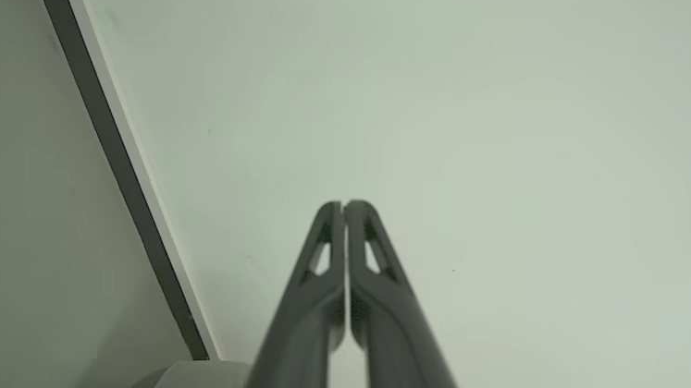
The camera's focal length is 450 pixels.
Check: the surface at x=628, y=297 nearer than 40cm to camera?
no
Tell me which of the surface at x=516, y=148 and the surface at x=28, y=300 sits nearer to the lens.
the surface at x=28, y=300
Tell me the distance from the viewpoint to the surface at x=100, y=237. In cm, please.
approximately 76.5cm
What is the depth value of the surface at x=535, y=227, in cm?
approximately 81.8cm
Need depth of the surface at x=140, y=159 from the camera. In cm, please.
approximately 78.7cm
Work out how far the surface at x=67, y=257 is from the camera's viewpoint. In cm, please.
approximately 68.7cm
